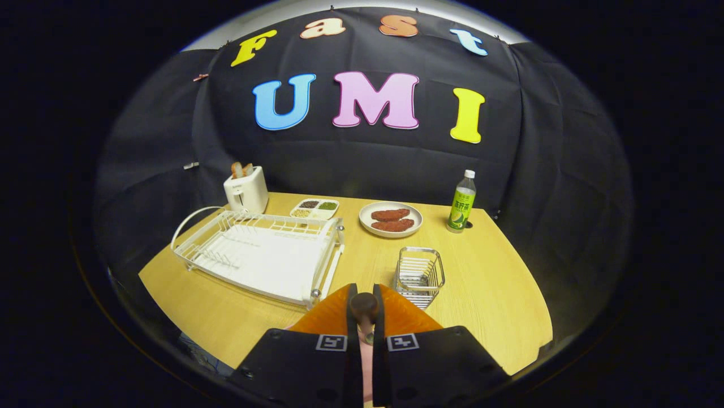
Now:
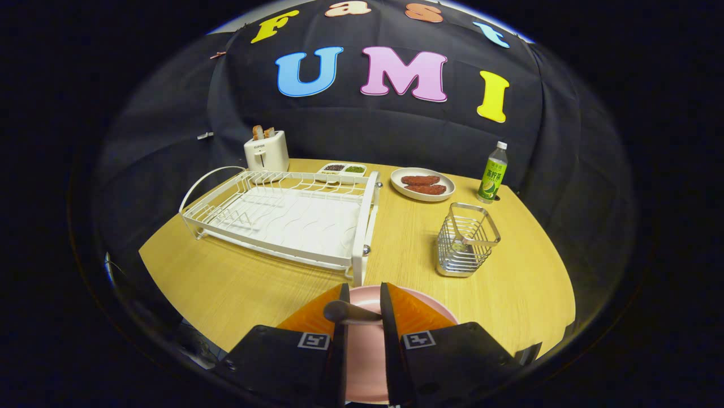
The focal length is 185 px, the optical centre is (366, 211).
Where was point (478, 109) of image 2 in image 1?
[452, 131]
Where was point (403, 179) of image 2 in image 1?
[372, 215]
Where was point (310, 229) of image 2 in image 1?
[282, 268]
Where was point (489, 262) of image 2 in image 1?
[446, 296]
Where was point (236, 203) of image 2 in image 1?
[219, 240]
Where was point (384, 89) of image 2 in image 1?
[356, 120]
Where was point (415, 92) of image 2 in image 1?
[386, 120]
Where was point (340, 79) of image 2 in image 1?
[313, 110]
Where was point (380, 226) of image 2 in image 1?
[344, 265]
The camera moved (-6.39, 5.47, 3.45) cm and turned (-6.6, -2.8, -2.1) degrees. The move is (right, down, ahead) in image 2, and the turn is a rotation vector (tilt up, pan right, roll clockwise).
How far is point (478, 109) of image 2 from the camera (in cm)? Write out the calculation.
In image 1: (452, 131)
Lens distortion: too large to triangulate
Depth by eye ≈ 54.2 cm
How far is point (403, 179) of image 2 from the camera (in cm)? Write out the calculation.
In image 1: (372, 215)
Lens distortion: small
Corrected for the turn = (372, 215) rotated by (6.6, 2.8, 2.1) degrees = (381, 194)
Parallax in x = 381 − 403 = -22 px
Pixels from centre = 381 − 366 = 15 px
Depth = (focal length × move right − pixels from centre × move ahead) ÷ parallax = (185 × (-6.39) − 15 × 3.45) ÷ (-22) = (-1182.15 − 51.75) ÷ (-22) = -1233.9 ÷ (-22) = 56.1 cm
